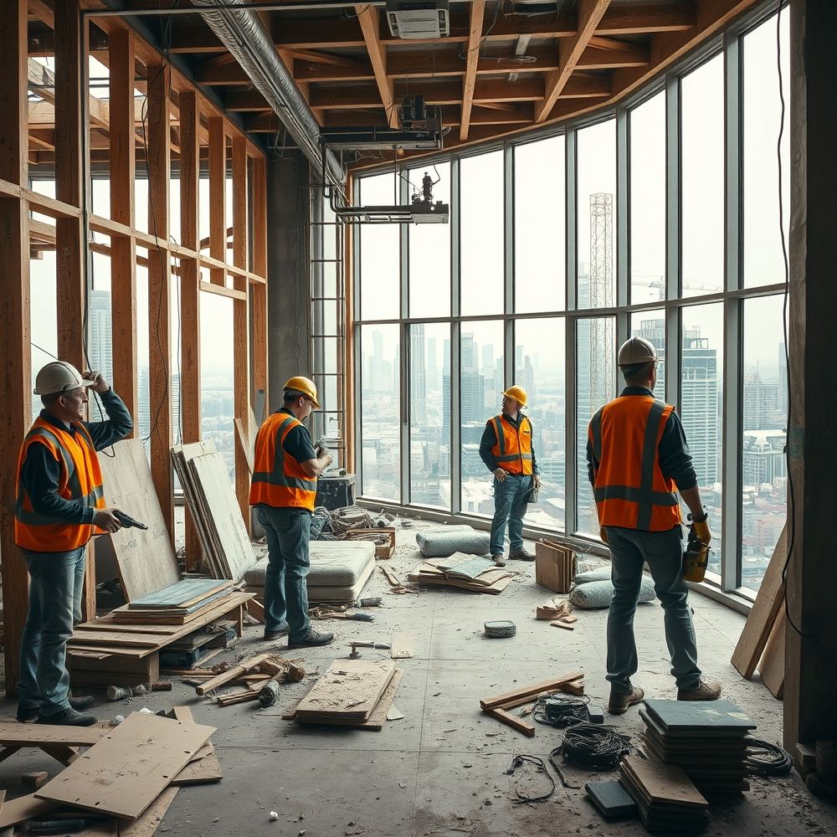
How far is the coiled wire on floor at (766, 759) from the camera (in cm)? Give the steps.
Opposite edges: (745, 762), (792, 762)
Real size ≈ 23.1 cm
Apparent size = 792 - 745 = 47 px
Focal length ≈ 800 px
Distance = focal length × real size / apparent size = 800 × 23.1 / 47 = 393.2 cm
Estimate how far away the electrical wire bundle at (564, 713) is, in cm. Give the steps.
Opposite edges: (532, 711), (590, 711)
Real size ≈ 32.0 cm
Apparent size = 590 - 532 = 58 px
Distance = focal length × real size / apparent size = 800 × 32.0 / 58 = 441.4 cm
